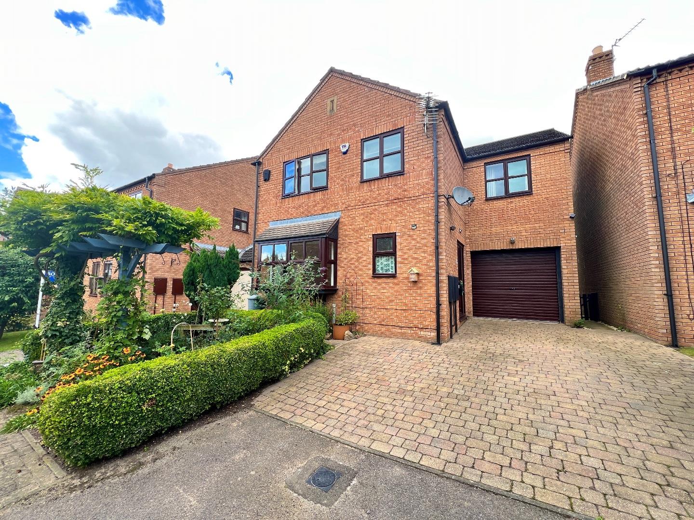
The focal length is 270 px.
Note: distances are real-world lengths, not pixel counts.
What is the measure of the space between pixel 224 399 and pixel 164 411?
0.86 metres

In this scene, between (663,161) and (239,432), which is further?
(663,161)

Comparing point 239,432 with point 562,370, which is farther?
point 562,370

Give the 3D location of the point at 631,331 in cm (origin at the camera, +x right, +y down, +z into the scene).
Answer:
(817, 204, 782)

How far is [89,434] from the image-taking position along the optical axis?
284cm

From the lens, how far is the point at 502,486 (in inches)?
97.5

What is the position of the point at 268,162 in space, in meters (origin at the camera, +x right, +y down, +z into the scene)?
(-3.35, -4.13, 11.57)

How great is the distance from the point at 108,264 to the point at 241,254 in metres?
7.96

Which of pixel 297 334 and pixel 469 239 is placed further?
pixel 469 239

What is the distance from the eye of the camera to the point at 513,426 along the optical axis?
341cm

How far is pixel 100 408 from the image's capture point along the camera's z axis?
2.90 meters

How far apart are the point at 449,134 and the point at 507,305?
669 cm

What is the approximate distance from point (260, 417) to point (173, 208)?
4725 millimetres

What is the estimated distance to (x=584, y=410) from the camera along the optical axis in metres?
3.69

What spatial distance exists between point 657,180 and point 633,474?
7552 mm

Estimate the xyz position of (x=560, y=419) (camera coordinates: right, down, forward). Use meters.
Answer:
(2.77, 2.07, 3.54)

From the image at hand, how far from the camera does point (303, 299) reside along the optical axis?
7492mm

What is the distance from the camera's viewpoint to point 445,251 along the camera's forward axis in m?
7.68

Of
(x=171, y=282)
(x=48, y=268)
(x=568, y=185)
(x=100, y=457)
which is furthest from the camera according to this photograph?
(x=171, y=282)

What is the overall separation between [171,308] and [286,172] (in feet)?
34.0

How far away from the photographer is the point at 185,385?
3.60 m

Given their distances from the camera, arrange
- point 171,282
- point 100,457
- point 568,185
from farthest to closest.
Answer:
point 171,282 > point 568,185 > point 100,457

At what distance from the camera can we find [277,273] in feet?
23.8
